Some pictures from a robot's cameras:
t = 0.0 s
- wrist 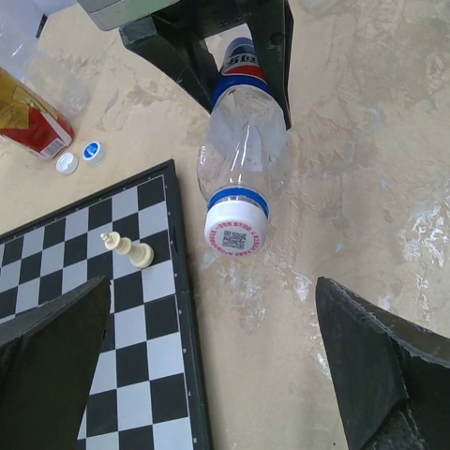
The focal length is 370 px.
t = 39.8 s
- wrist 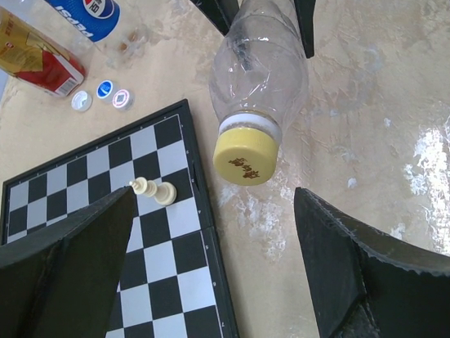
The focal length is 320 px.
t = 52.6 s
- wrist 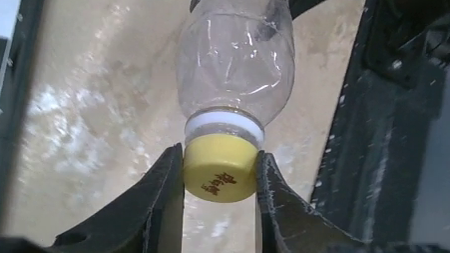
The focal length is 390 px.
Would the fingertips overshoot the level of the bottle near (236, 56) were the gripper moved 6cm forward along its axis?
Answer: yes
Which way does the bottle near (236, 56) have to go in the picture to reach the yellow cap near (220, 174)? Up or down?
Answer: down
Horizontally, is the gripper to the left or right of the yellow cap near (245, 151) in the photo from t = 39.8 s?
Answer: left
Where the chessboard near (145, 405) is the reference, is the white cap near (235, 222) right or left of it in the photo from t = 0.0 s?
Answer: right
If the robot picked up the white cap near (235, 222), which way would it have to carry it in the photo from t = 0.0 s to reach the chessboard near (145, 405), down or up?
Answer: down
